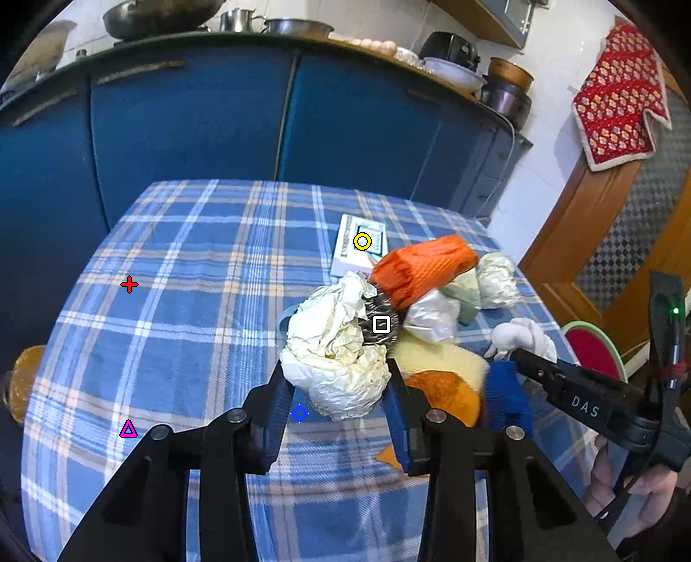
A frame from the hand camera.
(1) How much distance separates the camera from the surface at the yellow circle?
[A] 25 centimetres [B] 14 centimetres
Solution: A
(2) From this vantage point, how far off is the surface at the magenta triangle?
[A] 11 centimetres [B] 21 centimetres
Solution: A
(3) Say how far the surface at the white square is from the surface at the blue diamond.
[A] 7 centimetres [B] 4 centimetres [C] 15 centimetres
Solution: A
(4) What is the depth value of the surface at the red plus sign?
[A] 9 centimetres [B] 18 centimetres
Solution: B
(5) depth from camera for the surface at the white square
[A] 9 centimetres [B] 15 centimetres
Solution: B
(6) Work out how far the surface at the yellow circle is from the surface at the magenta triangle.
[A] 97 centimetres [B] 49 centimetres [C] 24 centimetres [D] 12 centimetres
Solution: C
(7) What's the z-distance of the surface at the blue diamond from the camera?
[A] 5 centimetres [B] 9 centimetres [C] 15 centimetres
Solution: C
